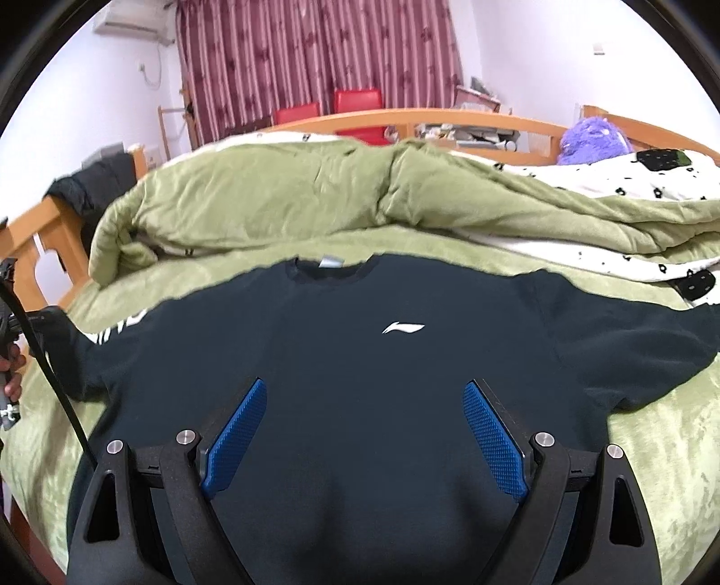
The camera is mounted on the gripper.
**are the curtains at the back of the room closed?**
yes, they're drawn shut

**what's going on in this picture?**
a dark navy top is spread out on a bed with green bedding, with two blue-padded gripper fingers in front of it and another gripper at the left edge.

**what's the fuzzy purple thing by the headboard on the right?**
it looks like a plush toy or a fluffy cushion.

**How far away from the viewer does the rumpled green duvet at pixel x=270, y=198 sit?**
574 mm

